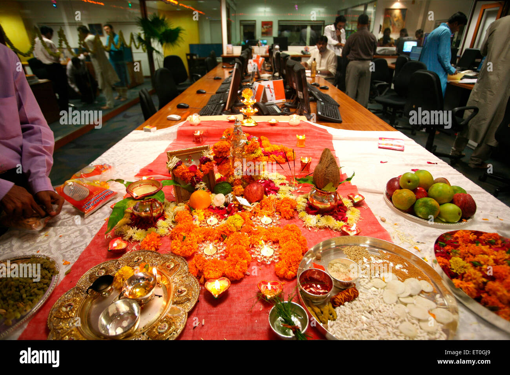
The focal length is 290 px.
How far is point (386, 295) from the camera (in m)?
0.624
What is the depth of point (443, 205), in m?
0.855
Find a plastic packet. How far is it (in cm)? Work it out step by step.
Pixel: (85, 195)
Opposite edges: (56, 189), (113, 197)
Span in pixels = sqrt((113 - 56)^2 + (197 - 189)^2) = 58 px
Actual span: about 18.6 cm
Depth = focal length * actual span / span in pixels = 290 * 18.6 / 58 = 93.0 cm
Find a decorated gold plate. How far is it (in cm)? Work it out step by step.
Pixel: (152, 312)
Opposite edges: (48, 319), (199, 286)
Span in pixels = sqrt((199 - 48)^2 + (319 - 286)^2) = 155 px
Actual span: about 32.9 cm
Depth = focal length * actual span / span in pixels = 290 * 32.9 / 155 = 61.6 cm
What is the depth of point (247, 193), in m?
0.936
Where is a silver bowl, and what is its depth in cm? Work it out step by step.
Pixel: (119, 319)
Opposite edges: (101, 334), (137, 303)
Span in pixels = sqrt((137 - 101)^2 + (334 - 303)^2) = 48 px
Actual span: about 9.6 cm
Depth = focal length * actual span / span in pixels = 290 * 9.6 / 48 = 58.0 cm
